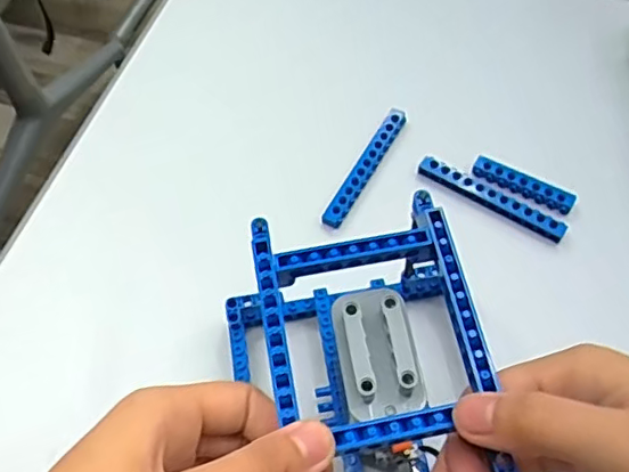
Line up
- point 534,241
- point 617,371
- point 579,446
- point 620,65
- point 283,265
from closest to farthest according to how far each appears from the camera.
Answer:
1. point 579,446
2. point 617,371
3. point 283,265
4. point 534,241
5. point 620,65

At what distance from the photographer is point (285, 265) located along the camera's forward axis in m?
0.263

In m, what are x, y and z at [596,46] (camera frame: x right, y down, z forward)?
(0.194, -0.130, 0.447)

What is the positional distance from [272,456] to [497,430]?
2.90 inches

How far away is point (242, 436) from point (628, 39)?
37.0cm

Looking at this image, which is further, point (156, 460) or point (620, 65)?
point (620, 65)

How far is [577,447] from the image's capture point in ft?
0.662

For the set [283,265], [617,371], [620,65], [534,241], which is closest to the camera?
[617,371]

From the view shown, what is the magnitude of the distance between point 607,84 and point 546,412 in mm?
305

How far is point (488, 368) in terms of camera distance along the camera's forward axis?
239mm

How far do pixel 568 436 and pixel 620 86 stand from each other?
12.17 inches

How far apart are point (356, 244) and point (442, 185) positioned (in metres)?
0.163

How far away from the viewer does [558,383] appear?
0.777 feet

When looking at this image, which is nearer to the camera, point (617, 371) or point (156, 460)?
point (156, 460)

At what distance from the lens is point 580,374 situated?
23.3cm

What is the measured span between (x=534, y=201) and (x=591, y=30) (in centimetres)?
14.5

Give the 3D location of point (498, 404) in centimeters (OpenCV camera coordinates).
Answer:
(6.2, 5.6, 21.8)

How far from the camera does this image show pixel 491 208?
1.313ft

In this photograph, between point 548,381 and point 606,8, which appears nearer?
point 548,381

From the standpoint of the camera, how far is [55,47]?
141.5cm

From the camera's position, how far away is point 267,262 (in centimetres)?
26.1

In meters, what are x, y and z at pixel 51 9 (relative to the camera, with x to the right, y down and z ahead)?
(-0.596, -0.514, 1.481)

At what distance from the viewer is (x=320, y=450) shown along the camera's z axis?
21.9 cm
